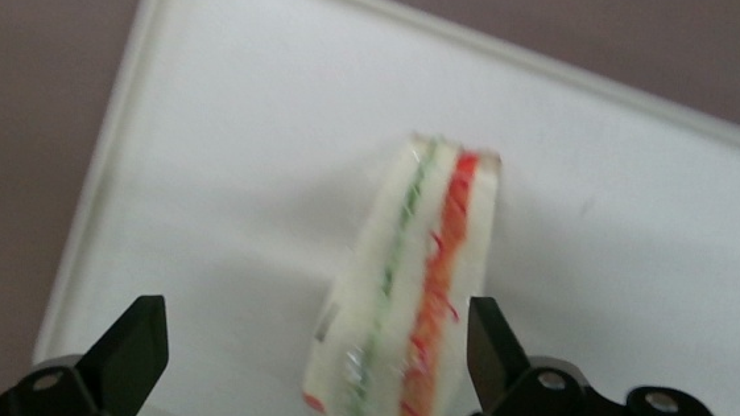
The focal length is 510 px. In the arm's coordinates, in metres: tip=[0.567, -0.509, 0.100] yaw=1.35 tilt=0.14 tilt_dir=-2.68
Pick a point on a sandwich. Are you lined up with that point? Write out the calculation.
Sandwich: at (414, 307)
Spot straight below the gripper: (352, 231)
Gap right in the image ≈ 0.031 m
Gap up in the image ≈ -0.025 m
Image right, in the arm's axes = (cos(yaw), sin(yaw)) = (cos(1.35), sin(1.35)) = (0.219, 0.976)
Image up, in the arm's axes = (-sin(yaw), cos(yaw)) = (-0.976, 0.219)
Move = gap right × image right + gap up × image up = 0.031 × (0.219, 0.976) + (-0.025) × (-0.976, 0.219) = (0.031, 0.025) m
New position = tip + move = (0.567, -0.509) + (0.031, 0.025) = (0.598, -0.484) m
Distance to move = √(0.031² + 0.025²) = 0.040 m
Lined up (within 0.02 m)? 0.040 ≥ 0.02, so no
